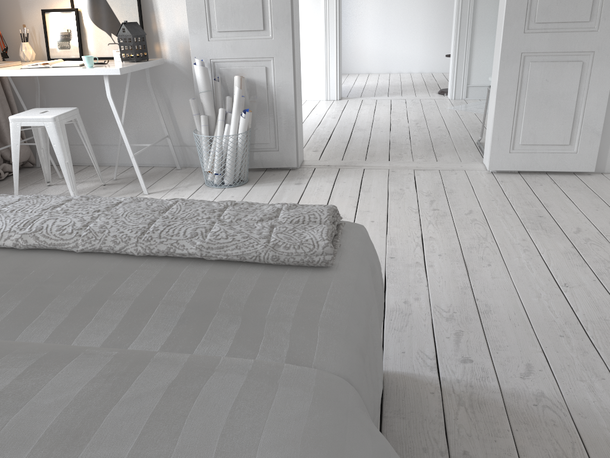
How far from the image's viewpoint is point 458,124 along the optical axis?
197 inches

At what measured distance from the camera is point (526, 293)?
6.82ft

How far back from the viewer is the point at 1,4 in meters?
3.69

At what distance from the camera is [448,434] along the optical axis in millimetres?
1408

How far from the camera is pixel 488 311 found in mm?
1963

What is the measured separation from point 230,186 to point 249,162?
354mm

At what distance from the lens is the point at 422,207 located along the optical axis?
2995mm

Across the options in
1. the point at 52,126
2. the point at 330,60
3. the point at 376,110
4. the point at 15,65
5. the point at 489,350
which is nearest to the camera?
the point at 489,350

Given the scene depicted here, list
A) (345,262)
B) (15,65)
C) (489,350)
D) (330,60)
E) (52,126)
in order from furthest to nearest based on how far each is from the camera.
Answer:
(330,60) → (15,65) → (52,126) → (489,350) → (345,262)

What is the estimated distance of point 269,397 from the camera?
0.75m

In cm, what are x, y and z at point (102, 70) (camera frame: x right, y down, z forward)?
(-117, -90, 305)

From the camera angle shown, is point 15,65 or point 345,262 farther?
point 15,65

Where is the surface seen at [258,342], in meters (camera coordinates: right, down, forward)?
(-0.08, 0.20, 0.90)

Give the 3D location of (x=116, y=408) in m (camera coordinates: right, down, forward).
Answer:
(-0.25, 0.24, 0.69)

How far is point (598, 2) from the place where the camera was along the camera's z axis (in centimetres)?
308

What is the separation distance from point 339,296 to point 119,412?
49 centimetres

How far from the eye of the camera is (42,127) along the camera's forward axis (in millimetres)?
3220

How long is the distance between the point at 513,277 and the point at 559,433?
90 centimetres

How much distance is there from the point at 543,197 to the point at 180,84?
2.49 meters

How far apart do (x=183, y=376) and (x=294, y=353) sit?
191 mm

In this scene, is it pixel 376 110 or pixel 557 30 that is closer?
pixel 557 30

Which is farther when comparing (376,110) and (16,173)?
(376,110)

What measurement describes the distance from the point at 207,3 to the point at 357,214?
65.8 inches
